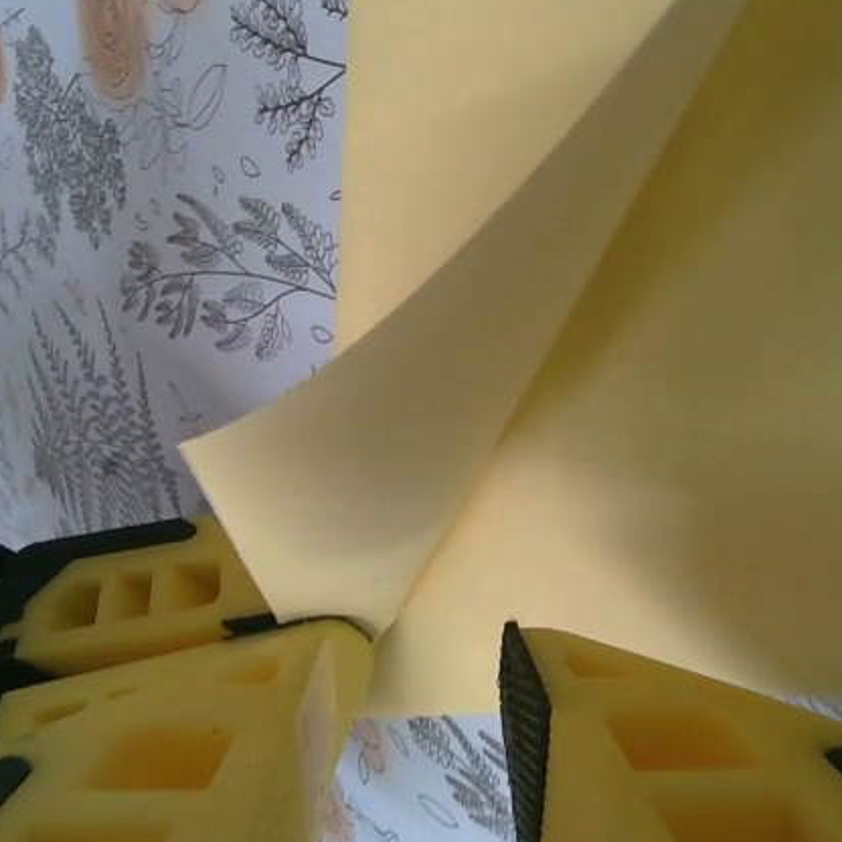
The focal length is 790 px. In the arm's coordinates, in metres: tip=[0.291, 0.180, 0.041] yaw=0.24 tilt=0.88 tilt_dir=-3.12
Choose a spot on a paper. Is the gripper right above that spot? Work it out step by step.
Paper: pixel (701, 496)
Spot straight below the gripper: (579, 576)
Offset right in the image ≈ 0.017 m
Offset up in the image ≈ 0.018 m
Image right, in the arm's axes = (cos(yaw), sin(yaw)) = (cos(0.24), sin(0.24)) = (0.971, 0.238)
Image up, in the arm's axes = (-sin(yaw), cos(yaw)) = (-0.238, 0.971)
Move = offset right * image right + offset up * image up = 0.017 * (0.971, 0.238) + 0.018 * (-0.238, 0.971) = (0.012, 0.022) m
Goal = tip + move = (0.291, 0.180) + (0.012, 0.022) = (0.303, 0.202) m
Length of the move = sqrt(0.012^2 + 0.022^2) = 0.025 m
Lined up (within 0.02 m)? 0.025 >= 0.02, so no
